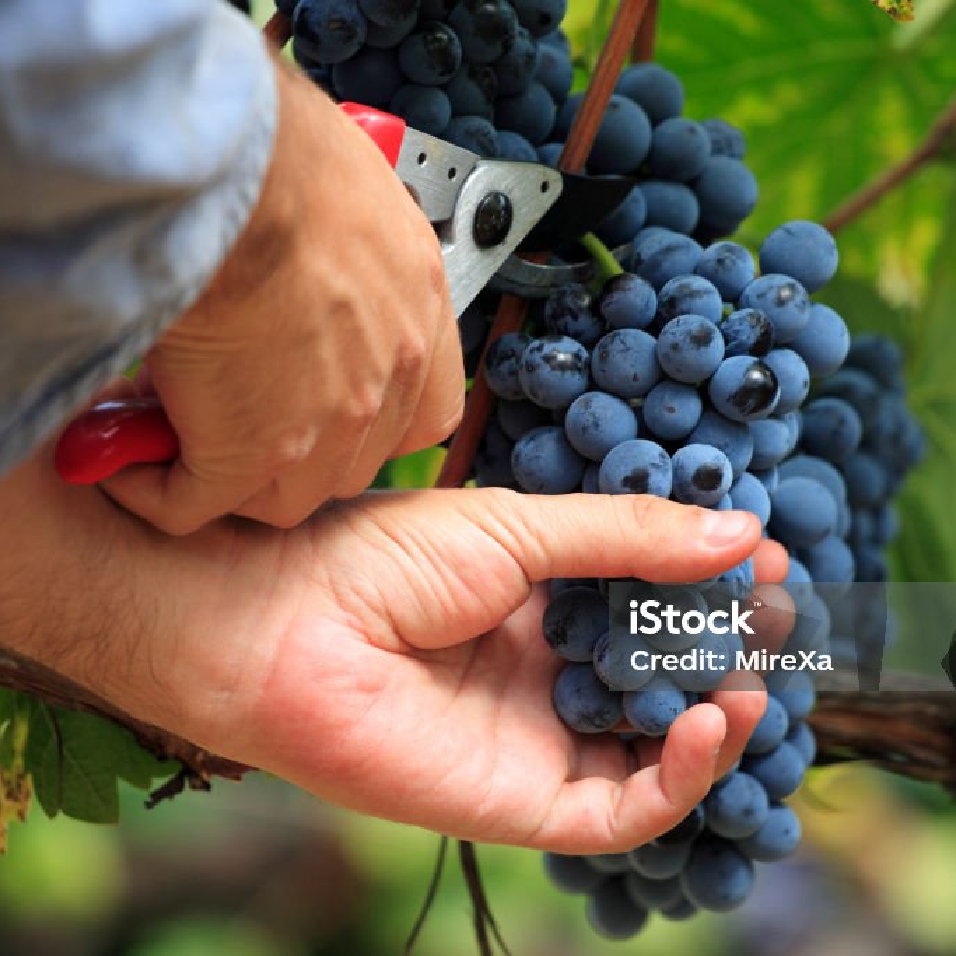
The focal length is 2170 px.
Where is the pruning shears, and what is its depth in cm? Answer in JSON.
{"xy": [468, 249], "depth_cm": 50.2}
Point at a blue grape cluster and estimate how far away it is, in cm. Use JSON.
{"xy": [722, 445], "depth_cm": 49.7}
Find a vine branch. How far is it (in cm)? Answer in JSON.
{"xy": [840, 720], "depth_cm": 61.8}
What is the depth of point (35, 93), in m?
0.367
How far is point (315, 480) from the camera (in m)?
0.462
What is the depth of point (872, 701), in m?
0.619
